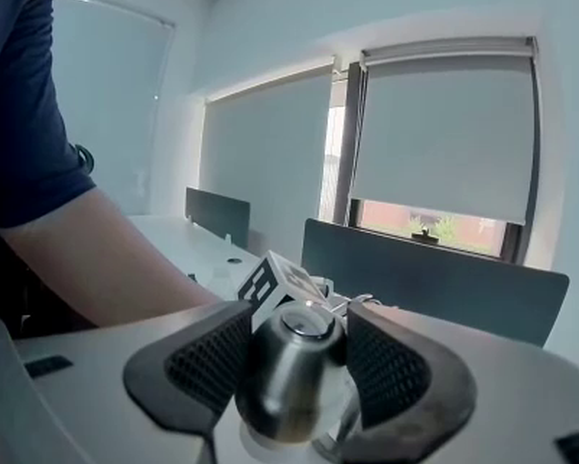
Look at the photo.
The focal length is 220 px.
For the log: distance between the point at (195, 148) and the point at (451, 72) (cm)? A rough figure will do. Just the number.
187
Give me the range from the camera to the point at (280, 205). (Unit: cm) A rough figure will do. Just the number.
118
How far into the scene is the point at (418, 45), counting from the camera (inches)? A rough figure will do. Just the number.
24
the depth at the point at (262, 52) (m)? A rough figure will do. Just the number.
0.96
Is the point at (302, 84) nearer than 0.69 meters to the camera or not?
no
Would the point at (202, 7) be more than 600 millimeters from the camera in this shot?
yes
